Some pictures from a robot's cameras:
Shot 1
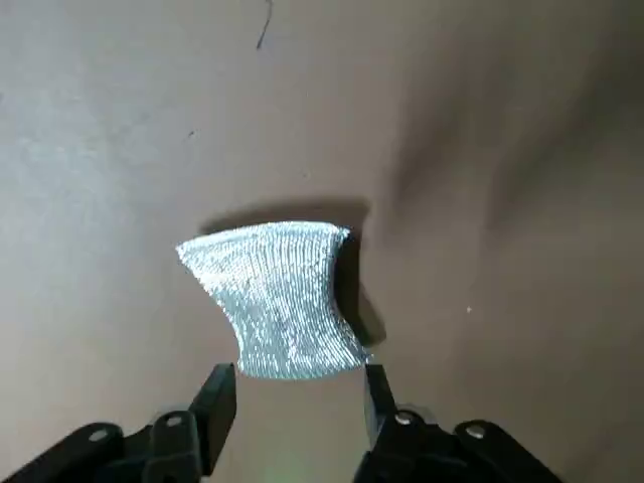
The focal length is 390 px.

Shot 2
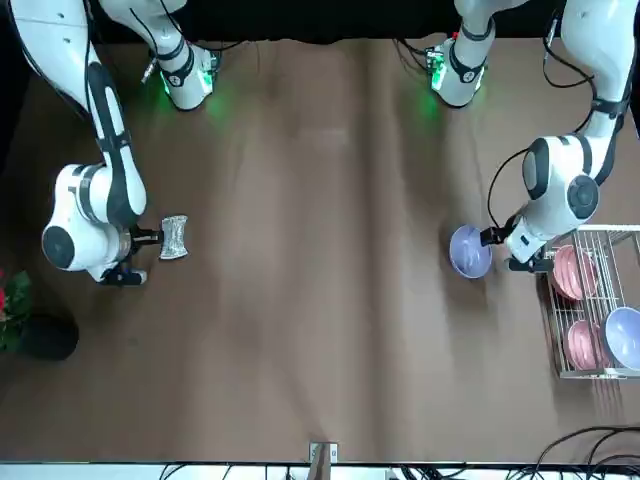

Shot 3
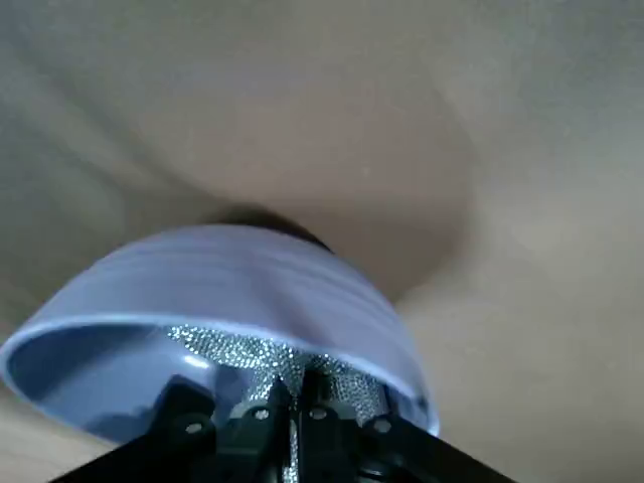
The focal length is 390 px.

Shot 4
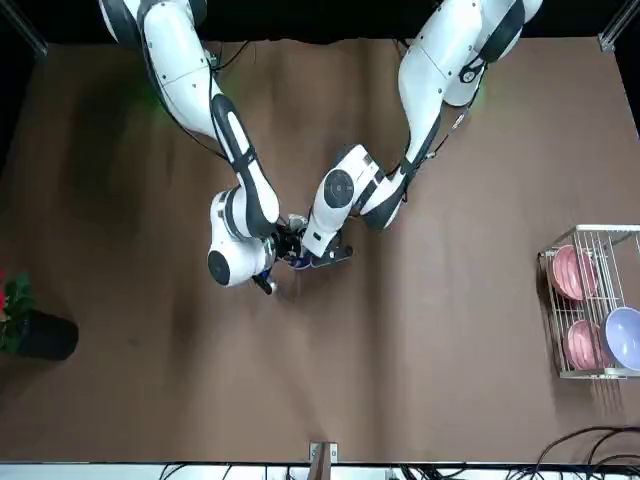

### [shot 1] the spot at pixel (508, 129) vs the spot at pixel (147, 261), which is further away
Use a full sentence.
Between the spot at pixel (147, 261) and the spot at pixel (508, 129), the one that lies farther from the camera is the spot at pixel (147, 261).

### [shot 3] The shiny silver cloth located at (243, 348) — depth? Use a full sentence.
The distance from the camera to the shiny silver cloth located at (243, 348) comes out to 148 millimeters.

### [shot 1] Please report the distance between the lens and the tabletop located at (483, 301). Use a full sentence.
The tabletop located at (483, 301) lies at roughly 247 millimeters from the camera.

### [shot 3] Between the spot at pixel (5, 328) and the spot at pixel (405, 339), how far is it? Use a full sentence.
The actual distance between the spot at pixel (405, 339) and the spot at pixel (5, 328) is close to 227 millimeters.

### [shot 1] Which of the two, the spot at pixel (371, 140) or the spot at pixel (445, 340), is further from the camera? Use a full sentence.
Of the spot at pixel (371, 140) and the spot at pixel (445, 340), the more distant from the viewpoint is the spot at pixel (445, 340).

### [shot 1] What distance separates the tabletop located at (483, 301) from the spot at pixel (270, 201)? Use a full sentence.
distance from the tabletop located at (483, 301) to the spot at pixel (270, 201) is roughly 148 millimeters

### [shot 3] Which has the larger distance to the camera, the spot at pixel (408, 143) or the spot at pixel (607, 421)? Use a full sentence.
Between the spot at pixel (408, 143) and the spot at pixel (607, 421), the greater distance from the camera belongs to the spot at pixel (607, 421).

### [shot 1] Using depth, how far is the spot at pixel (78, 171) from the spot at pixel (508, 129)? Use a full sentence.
The straight-line distance between the spot at pixel (78, 171) and the spot at pixel (508, 129) is 220 millimeters.

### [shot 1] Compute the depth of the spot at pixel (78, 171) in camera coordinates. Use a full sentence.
Looking through the camera, the spot at pixel (78, 171) is about 202 millimeters away.

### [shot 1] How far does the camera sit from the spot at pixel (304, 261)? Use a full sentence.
The distance between the lens and the spot at pixel (304, 261) is 210 millimeters.

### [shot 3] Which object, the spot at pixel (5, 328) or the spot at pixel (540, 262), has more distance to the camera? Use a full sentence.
Seen from the camera, of the spot at pixel (5, 328) and the spot at pixel (540, 262) the further one is the spot at pixel (5, 328).

